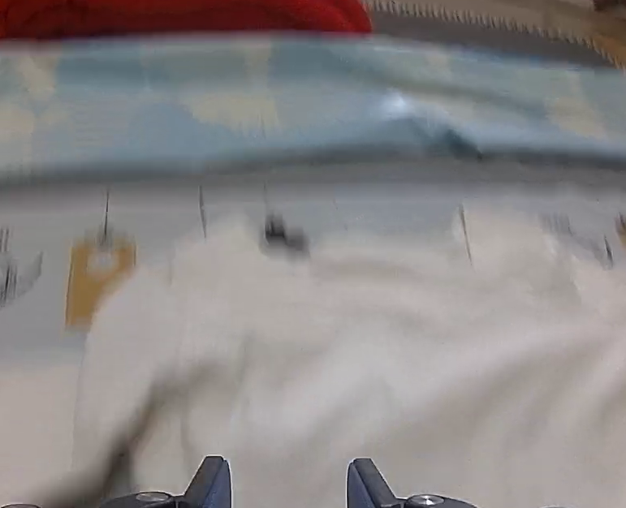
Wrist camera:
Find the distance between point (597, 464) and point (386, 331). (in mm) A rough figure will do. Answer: ~194 mm
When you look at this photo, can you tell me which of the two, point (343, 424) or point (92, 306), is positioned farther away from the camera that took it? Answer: Point (92, 306) is further.
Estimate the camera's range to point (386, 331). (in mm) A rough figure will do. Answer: Somewhere near 474 mm.
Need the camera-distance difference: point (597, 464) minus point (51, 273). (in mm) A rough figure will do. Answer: Just about -107 mm.
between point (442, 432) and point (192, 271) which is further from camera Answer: My answer is point (192, 271).
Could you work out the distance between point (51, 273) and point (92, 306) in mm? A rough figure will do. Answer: It comes to 61 mm.
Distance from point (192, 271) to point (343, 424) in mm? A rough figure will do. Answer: Roughly 194 mm in a straight line.
